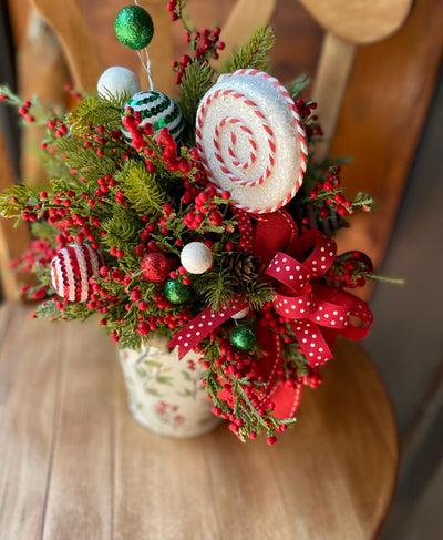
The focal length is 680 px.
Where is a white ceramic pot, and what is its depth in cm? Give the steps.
Location: (167, 391)
Edges: (126, 349), (205, 432)
Span in pixels = sqrt((205 - 126)^2 + (432 - 349)^2) = 115 px
Actual span: about 12.7 cm
Depth = focal length * actual span / span in pixels = 680 * 12.7 / 115 = 75.1 cm
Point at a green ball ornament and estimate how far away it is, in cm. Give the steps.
Location: (156, 113)
Edges: (126, 102), (184, 123)
Span in pixels = sqrt((184 - 126)^2 + (123 - 102)^2) = 62 px
Actual span: about 5.6 cm
Depth = focal length * actual span / span in pixels = 680 * 5.6 / 62 = 61.4 cm
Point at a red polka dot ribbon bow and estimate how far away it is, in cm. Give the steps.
Location: (315, 296)
Edges: (294, 241), (331, 356)
Span in pixels = sqrt((331 - 294)^2 + (356 - 241)^2) = 121 px
Actual span: about 11.5 cm
Depth = focal length * actual span / span in pixels = 680 * 11.5 / 121 = 64.6 cm
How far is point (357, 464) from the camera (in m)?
0.776
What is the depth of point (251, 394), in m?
0.622
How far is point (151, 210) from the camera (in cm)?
63.3
